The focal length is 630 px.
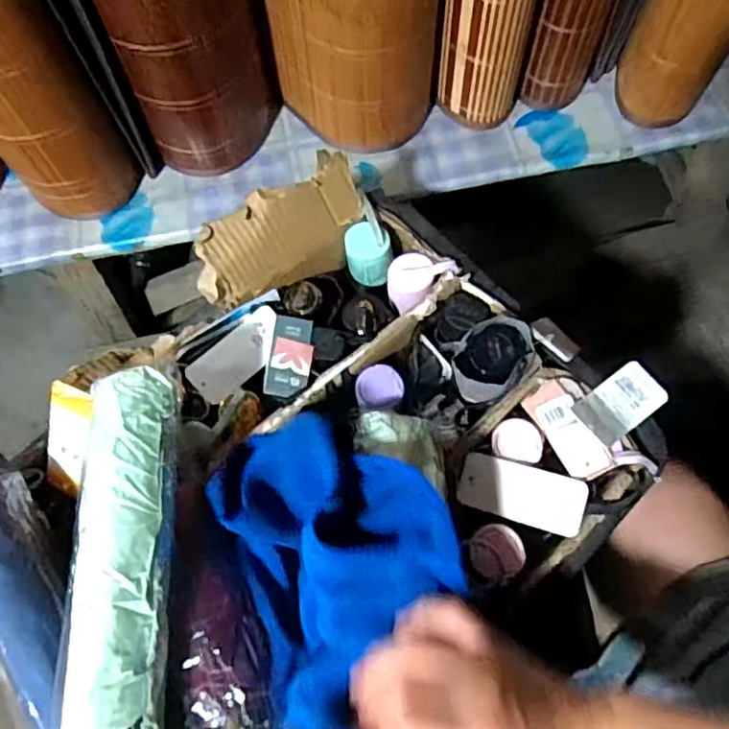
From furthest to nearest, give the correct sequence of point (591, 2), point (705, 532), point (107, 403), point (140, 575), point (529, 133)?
point (529, 133) → point (591, 2) → point (705, 532) → point (107, 403) → point (140, 575)

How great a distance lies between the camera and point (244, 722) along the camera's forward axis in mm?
369

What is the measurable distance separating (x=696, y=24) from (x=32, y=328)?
1.059 metres

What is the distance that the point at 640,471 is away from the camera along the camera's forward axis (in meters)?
0.468

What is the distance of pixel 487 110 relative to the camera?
2.396 ft

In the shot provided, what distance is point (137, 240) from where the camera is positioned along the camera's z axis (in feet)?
2.280

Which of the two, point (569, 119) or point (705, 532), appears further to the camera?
point (569, 119)

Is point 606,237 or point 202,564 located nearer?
point 202,564

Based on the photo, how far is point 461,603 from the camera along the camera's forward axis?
36.7cm

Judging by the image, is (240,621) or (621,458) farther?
(621,458)

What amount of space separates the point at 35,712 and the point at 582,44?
0.760 m

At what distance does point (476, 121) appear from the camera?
0.734 metres

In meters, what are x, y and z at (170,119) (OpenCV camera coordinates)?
(-0.203, -0.256, 0.662)

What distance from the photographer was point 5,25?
510 mm

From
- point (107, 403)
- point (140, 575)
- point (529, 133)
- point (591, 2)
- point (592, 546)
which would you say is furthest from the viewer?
point (529, 133)

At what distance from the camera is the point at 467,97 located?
0.710 m

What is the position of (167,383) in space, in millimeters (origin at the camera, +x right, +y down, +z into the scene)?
(-130, 12, 418)

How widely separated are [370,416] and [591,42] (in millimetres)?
509

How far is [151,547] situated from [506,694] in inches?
8.53

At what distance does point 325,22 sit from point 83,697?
56.7 centimetres

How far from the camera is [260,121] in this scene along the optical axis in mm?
732

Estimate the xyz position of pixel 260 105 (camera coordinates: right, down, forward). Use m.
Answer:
(-0.119, -0.295, 0.723)

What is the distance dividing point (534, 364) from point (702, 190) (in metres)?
0.731
